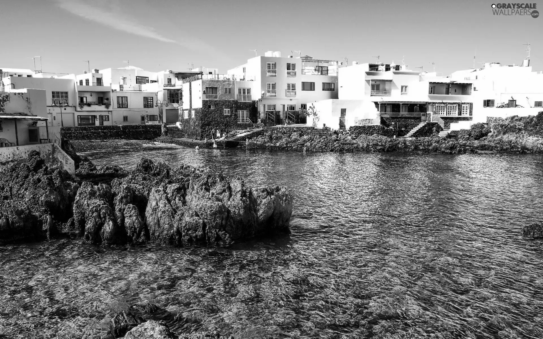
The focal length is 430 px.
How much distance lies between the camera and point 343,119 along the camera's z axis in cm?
5991

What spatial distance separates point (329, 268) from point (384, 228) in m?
6.13

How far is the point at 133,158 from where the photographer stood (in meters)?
46.2

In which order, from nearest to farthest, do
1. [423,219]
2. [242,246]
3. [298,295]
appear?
[298,295], [242,246], [423,219]

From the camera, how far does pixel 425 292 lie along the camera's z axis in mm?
14180

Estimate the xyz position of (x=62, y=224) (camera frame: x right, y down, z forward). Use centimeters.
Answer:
(-1005, 264, 2069)

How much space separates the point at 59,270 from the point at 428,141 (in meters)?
48.2

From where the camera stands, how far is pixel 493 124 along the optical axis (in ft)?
191

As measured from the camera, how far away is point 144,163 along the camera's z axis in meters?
31.4

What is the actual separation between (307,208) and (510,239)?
10.3 metres

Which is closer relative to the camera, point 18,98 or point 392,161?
point 18,98

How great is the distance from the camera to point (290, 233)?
20.2m

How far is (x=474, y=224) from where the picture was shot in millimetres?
21625

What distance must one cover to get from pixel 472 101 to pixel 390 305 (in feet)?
200

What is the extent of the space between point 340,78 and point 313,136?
16730 mm

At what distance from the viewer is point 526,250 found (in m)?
17.9

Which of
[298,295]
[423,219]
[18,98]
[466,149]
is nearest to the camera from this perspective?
[298,295]

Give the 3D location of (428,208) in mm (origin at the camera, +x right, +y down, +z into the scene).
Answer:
(9168, 2282, 25000)

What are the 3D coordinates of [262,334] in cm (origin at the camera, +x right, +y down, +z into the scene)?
(-26, 458, 1194)

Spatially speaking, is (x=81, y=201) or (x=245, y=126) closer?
(x=81, y=201)

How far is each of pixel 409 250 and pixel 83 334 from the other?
12706 millimetres

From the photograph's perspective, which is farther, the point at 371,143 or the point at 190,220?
the point at 371,143

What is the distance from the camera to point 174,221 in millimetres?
18688
